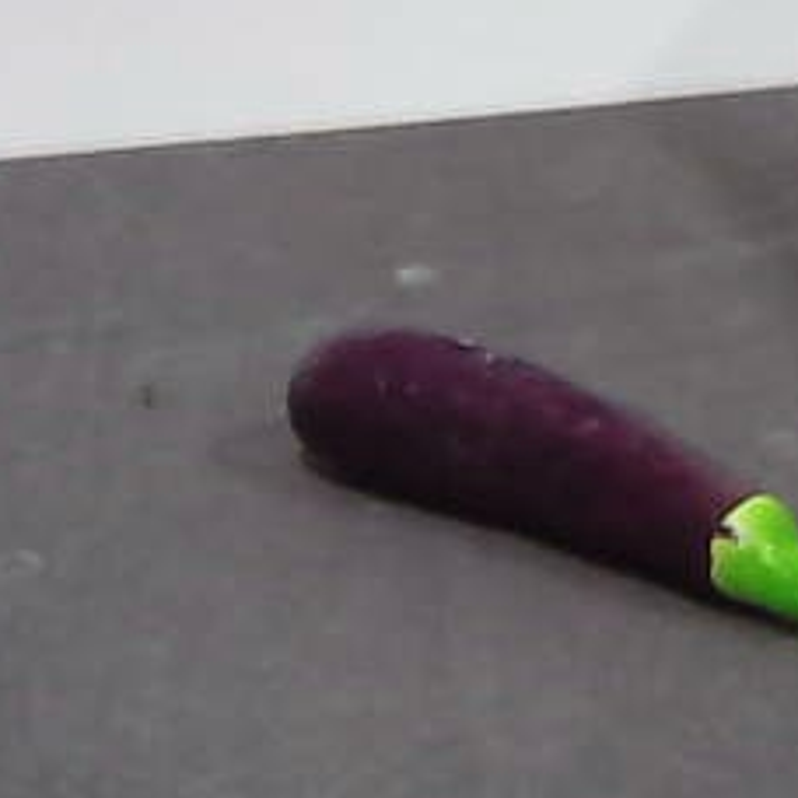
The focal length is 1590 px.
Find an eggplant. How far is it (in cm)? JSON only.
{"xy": [418, 414], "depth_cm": 40.4}
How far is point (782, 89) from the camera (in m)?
0.727
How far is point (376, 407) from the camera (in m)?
0.411
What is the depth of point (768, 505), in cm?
36.6
